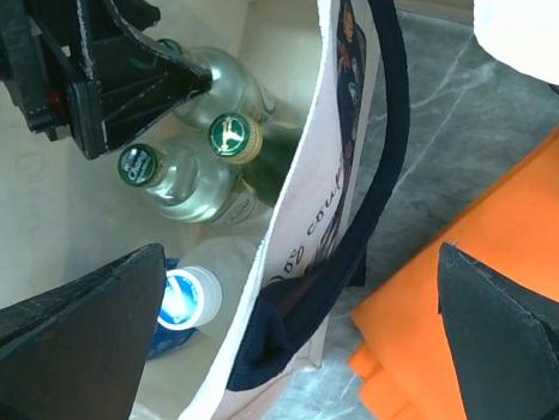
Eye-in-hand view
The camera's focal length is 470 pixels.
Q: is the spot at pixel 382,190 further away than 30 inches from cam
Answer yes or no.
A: no
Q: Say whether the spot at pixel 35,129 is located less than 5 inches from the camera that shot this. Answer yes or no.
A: no
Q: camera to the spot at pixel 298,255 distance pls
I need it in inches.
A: ~9.9 inches
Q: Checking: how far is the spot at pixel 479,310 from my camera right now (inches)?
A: ~4.1 inches
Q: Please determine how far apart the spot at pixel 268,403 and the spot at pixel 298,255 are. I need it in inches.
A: ~4.6 inches
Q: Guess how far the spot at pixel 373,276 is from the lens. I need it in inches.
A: ~16.2 inches
